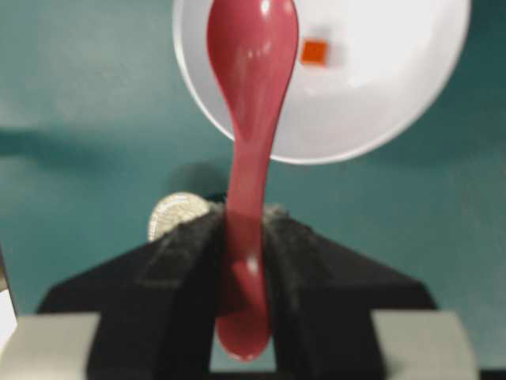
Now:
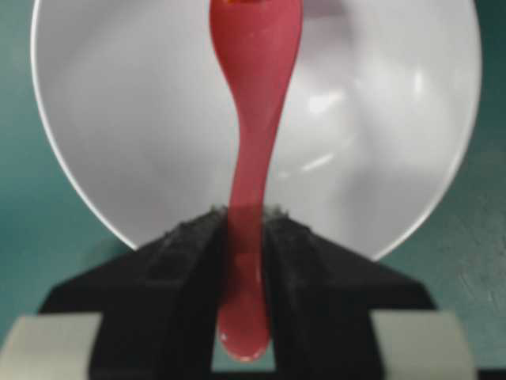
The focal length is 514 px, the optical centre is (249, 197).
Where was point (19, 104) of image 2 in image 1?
[151, 44]
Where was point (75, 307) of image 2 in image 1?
on the gripper
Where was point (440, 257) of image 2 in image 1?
[457, 182]
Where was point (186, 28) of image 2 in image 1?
out of view
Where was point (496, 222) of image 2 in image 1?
[504, 154]
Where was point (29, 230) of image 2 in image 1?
[139, 145]
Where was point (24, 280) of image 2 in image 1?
[127, 187]
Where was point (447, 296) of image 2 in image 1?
[460, 217]
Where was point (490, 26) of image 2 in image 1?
out of view
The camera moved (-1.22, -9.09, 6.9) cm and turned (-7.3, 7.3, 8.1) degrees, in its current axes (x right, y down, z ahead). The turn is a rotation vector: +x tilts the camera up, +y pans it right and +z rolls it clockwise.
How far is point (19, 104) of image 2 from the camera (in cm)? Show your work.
Same point in image 1: (151, 44)
Lens distortion: small
Without the rotation = (151, 44) rotated by (7.3, -7.3, -8.1) degrees = (47, -16)
Disparity in y = -16 - 104 = -120 px
Pixels from centre = -16 - 197 = -213 px
Depth = (focal length · move down - pixels from centre · move ahead) / disparity = (514 · (-9.09) - (-213) · 6.9) / (-120) = (-4672.26 - (-1469.7)) / (-120) = -3202.56 / (-120) = 26.7 cm
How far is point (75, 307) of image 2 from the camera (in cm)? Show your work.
Same point in image 1: it moves with the camera, so can't triangulate
Estimated depth ≈ 7.9 cm
